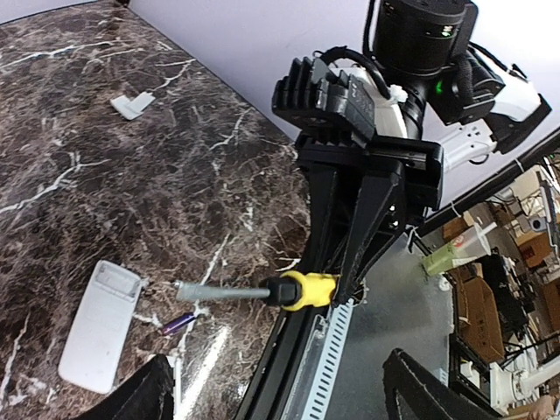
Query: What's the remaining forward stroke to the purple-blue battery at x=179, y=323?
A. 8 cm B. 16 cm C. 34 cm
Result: B.
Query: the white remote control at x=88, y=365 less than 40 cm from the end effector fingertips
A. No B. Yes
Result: B.
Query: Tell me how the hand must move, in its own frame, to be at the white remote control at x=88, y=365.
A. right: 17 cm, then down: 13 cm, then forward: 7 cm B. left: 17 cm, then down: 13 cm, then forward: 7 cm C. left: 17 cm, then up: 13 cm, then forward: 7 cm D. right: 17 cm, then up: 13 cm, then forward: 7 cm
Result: B.
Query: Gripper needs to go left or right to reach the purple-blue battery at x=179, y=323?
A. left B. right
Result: A.
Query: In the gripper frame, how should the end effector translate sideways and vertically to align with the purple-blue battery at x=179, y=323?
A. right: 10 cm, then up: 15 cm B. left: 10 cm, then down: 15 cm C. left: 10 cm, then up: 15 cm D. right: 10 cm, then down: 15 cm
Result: B.
